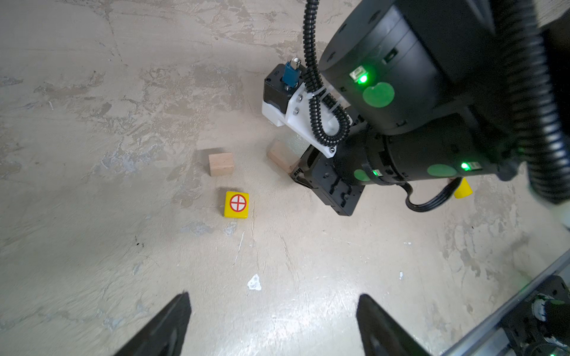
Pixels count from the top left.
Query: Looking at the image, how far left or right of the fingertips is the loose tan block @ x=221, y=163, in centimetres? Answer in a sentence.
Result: Lining my fingers up with the loose tan block @ x=221, y=163 takes a sideways move of 6.3 cm to the left.
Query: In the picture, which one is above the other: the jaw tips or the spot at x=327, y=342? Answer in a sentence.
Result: The jaw tips appear above the spot at x=327, y=342 in the picture.
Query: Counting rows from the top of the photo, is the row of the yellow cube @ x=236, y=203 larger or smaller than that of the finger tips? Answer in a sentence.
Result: The row number is smaller for the yellow cube @ x=236, y=203.
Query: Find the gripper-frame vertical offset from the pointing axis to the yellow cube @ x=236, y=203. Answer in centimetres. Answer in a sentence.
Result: The TCP, moving up or down in the end effector's frame to center on the yellow cube @ x=236, y=203, needs to go 5.8 cm down.
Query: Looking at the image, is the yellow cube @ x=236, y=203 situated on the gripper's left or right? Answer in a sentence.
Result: To reach the yellow cube @ x=236, y=203, the hand has to go left.
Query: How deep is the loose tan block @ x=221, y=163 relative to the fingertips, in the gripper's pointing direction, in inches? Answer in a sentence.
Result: To be level with the loose tan block @ x=221, y=163, the gripper must still advance 6.5 in.
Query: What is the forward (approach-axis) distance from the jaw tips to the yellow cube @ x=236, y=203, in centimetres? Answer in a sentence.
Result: Measured along the approach axis, the fingertips are short of the yellow cube @ x=236, y=203 by 14.6 cm.
